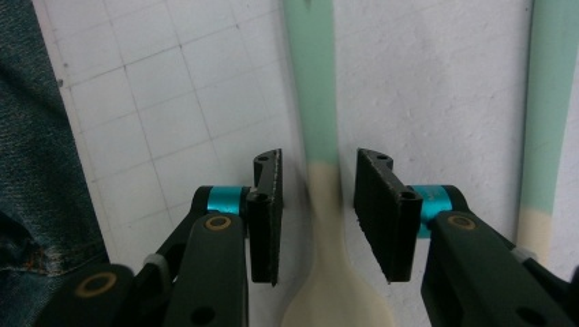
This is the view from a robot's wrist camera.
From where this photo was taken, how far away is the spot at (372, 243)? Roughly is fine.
about 8 centimetres

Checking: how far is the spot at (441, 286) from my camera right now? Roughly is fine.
about 6 centimetres

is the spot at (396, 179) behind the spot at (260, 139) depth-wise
nope

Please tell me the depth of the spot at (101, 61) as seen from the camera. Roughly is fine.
about 12 centimetres

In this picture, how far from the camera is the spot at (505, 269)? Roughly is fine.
about 5 centimetres

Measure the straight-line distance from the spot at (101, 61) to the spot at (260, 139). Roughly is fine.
about 7 centimetres

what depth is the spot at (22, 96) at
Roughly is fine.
about 18 centimetres

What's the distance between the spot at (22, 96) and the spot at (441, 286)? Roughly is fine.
about 23 centimetres

